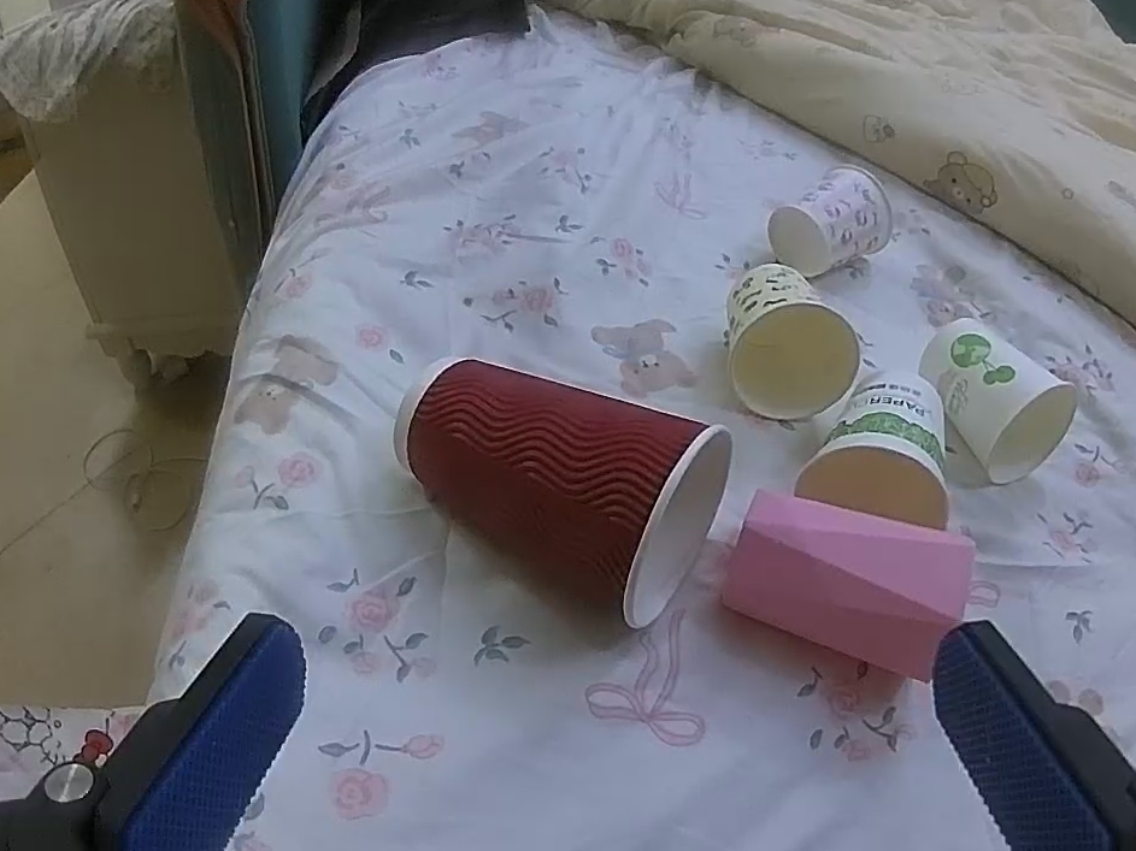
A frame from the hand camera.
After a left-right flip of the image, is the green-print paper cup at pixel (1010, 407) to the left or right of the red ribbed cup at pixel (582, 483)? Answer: Left
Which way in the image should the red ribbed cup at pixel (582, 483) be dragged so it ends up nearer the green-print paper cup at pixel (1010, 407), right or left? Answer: Right
